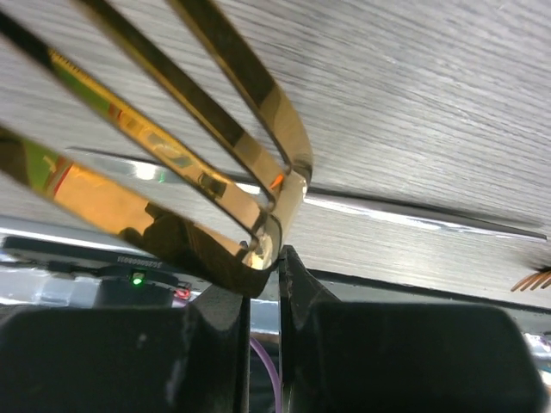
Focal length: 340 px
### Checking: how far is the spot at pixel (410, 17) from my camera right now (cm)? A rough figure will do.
By my estimate, the spot at pixel (410, 17) is 7 cm from the camera.

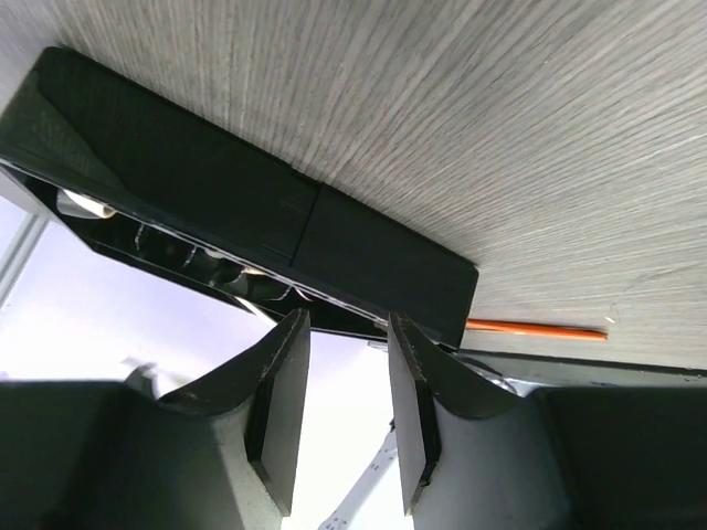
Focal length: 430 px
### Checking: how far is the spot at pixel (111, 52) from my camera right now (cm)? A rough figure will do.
By my estimate, the spot at pixel (111, 52) is 16 cm from the camera.

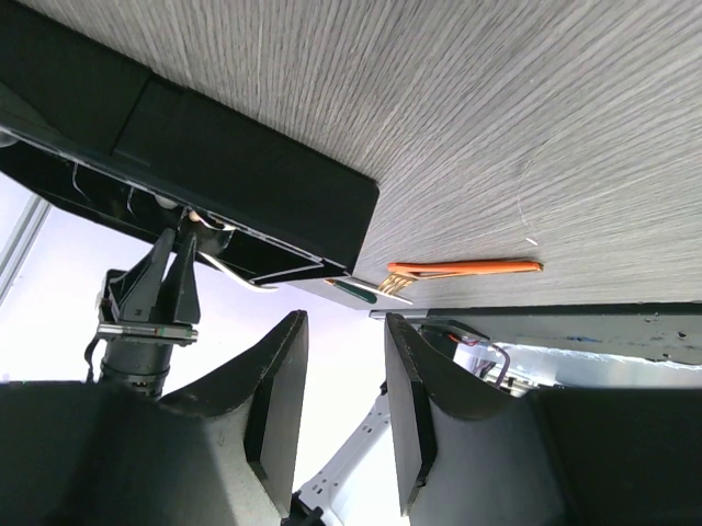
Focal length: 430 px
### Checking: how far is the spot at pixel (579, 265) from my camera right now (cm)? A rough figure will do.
By my estimate, the spot at pixel (579, 265) is 24 cm from the camera.

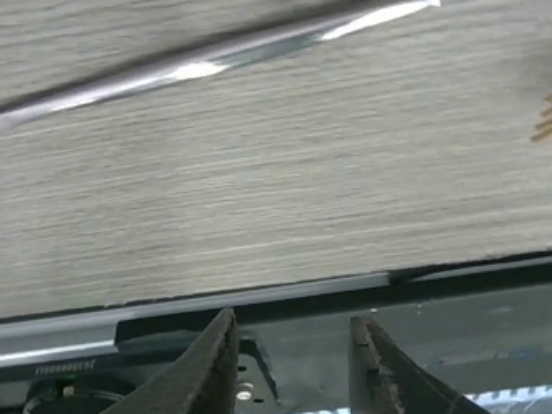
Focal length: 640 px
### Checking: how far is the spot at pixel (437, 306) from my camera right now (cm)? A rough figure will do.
By my estimate, the spot at pixel (437, 306) is 30 cm from the camera.

